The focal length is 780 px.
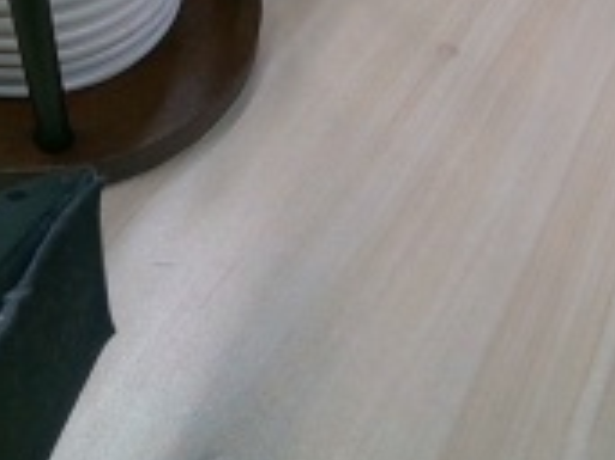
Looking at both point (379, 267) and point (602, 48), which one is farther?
point (602, 48)

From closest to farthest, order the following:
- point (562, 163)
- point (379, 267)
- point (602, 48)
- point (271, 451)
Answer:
point (271, 451)
point (379, 267)
point (562, 163)
point (602, 48)

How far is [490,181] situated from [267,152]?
0.183 feet

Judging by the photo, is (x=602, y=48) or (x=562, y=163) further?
(x=602, y=48)

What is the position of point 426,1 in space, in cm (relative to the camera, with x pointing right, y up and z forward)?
(3.5, 6.7, 22.2)

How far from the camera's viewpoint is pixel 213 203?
18.0 centimetres

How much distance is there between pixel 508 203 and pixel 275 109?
6.3 centimetres

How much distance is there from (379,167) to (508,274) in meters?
0.040

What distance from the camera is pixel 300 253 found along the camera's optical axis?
17.7 cm

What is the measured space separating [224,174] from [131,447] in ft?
0.212

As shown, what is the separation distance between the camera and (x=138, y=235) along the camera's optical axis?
0.174 m

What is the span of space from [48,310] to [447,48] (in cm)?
15.8

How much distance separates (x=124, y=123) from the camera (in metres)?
0.174

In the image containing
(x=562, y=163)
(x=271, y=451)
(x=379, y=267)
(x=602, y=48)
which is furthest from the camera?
(x=602, y=48)

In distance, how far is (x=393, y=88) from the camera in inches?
8.06

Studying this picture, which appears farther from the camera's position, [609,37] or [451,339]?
[609,37]

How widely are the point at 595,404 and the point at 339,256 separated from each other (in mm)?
63

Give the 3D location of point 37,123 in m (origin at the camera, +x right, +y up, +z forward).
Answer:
(-0.055, 0.022, 0.159)

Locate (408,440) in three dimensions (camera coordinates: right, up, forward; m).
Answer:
(0.020, -0.042, 0.160)

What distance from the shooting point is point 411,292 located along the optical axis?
176 millimetres

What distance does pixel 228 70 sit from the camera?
18.6 cm

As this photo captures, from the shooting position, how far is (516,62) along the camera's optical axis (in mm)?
215

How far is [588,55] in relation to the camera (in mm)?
221
